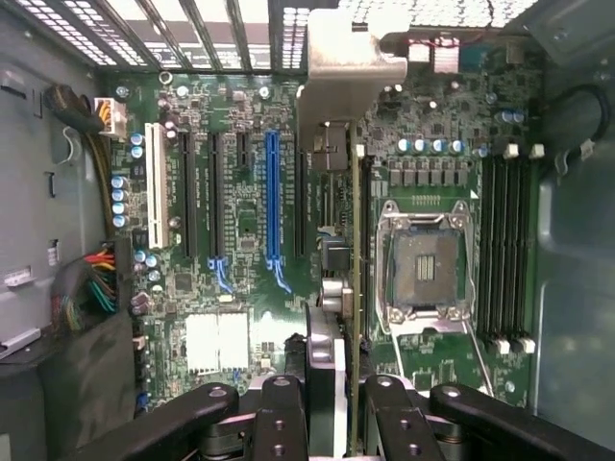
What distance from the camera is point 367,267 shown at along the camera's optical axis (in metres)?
0.285

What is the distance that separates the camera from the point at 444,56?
250 millimetres

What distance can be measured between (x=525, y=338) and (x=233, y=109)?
278 mm

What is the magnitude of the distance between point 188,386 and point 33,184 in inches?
6.89

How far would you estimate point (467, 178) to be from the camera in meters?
0.287

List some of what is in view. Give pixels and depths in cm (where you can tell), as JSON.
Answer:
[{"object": "CPU socket", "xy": [422, 265], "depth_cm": 28.9}, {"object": "green motherboard", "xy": [239, 288], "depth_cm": 28.1}, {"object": "gpu", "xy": [356, 230]}]

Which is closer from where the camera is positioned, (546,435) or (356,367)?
(546,435)

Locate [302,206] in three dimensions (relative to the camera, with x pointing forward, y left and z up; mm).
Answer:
(275, 3, 20)

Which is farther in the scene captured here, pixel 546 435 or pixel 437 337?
pixel 437 337

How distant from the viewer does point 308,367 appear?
4.47 inches

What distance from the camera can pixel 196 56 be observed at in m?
0.242

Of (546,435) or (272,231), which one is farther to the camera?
(272,231)

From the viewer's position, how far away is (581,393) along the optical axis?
25.4cm

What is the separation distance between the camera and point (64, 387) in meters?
0.179

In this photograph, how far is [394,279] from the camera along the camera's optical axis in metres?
0.288

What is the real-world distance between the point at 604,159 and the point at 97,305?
1.112 ft

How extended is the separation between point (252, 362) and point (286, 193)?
13.0 cm

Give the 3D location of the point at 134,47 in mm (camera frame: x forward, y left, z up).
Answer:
(224, 103, 112)
